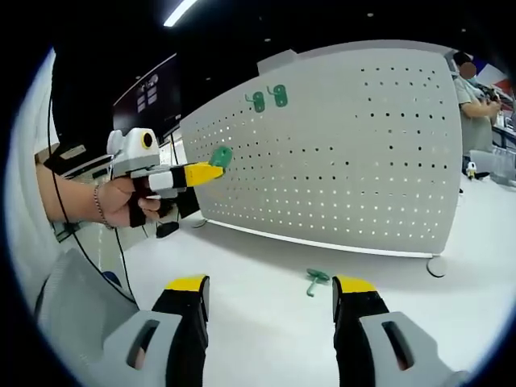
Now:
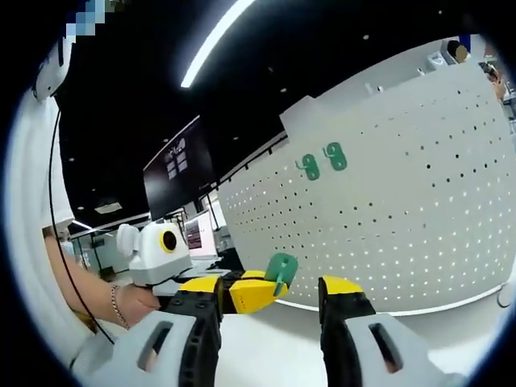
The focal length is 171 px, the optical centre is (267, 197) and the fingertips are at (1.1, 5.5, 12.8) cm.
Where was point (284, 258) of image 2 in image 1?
[223, 150]
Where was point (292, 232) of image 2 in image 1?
[236, 155]
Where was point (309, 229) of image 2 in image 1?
[250, 153]
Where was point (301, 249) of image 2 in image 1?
[242, 171]
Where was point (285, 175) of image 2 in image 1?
[237, 107]
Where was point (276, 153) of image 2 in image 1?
[233, 89]
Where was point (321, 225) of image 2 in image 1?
[260, 150]
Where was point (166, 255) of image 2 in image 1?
[144, 150]
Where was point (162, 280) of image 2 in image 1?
[138, 168]
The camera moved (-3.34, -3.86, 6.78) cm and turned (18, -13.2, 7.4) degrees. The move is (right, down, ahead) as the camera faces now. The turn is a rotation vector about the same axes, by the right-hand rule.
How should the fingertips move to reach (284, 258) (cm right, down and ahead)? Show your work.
Match in image 1: (223, 150)
Lens distortion: too large to triangulate
Estimated depth: about 14.0 cm
Right of the camera: about 1.5 cm
Down from the camera: about 5.3 cm
From the fingertips = (right, down, depth) - fingertips = (1.5, 5.3, 14.0) - (1.1, 5.5, 12.8) = (0.4, -0.2, 1.2) cm
Between the fingers? maybe
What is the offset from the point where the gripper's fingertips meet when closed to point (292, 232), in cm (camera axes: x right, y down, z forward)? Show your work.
Match in image 1: (236, 155)
Lens distortion: too large to triangulate
Estimated depth: about 34.1 cm
Right of the camera: about 5.0 cm
Down from the camera: about 7.2 cm
From the fingertips = (right, down, depth) - fingertips = (5.0, 7.2, 34.1) - (1.1, 5.5, 12.8) = (3.9, 1.7, 21.3) cm
Between the fingers? no
